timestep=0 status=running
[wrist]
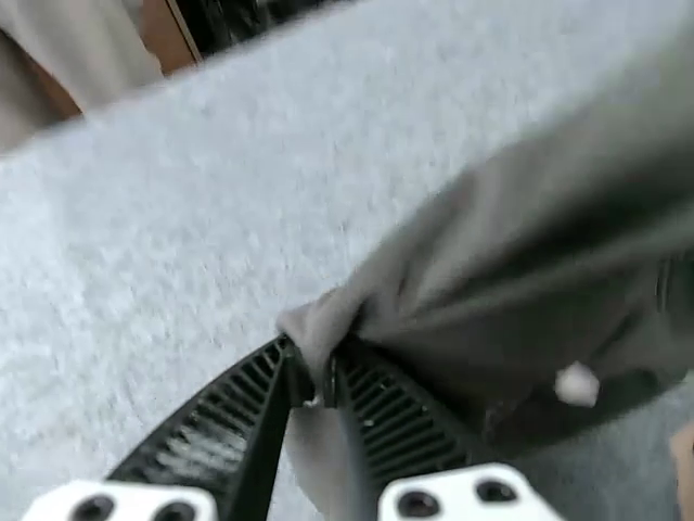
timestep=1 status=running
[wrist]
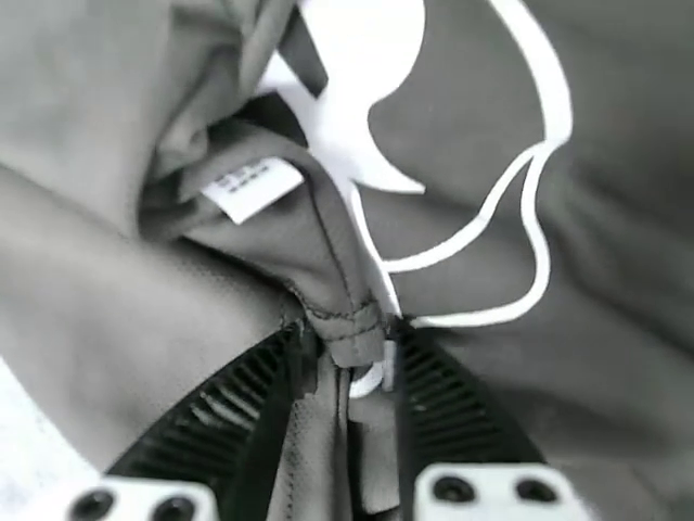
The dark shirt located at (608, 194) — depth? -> The camera is 0.115 meters from the dark shirt located at (608, 194).
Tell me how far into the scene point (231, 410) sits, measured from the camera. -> I'd say 0.127 meters.
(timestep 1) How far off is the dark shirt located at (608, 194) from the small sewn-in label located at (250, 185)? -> Approximately 0.091 meters.
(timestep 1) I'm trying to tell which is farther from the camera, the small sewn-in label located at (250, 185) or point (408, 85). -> The small sewn-in label located at (250, 185), I'd say.
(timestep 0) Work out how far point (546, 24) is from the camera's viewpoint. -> 0.420 meters, roughly.
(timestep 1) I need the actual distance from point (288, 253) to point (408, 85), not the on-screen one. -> Approximately 0.068 meters.
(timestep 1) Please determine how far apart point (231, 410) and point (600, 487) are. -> Best guess: 0.153 meters.
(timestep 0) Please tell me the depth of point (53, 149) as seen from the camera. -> About 0.485 meters from the camera.
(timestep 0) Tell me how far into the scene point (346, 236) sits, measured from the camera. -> It's about 0.368 meters away.
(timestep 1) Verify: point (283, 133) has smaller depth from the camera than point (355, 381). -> Yes.
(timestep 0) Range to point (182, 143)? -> Roughly 0.449 meters from the viewpoint.
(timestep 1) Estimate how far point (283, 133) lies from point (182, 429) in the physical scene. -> roughly 0.075 meters
